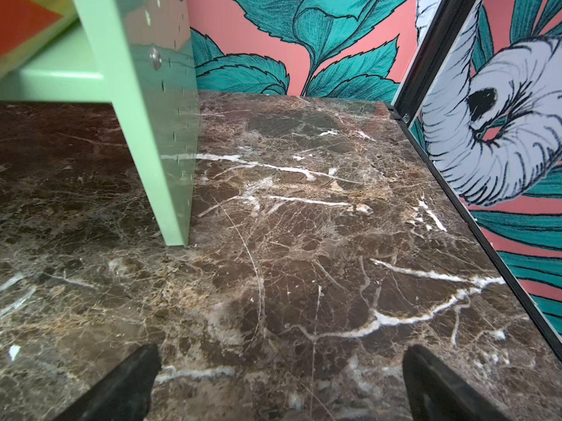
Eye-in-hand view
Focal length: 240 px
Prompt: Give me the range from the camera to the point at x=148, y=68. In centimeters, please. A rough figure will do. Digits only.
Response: 11

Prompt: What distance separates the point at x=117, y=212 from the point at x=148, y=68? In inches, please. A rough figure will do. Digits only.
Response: 6

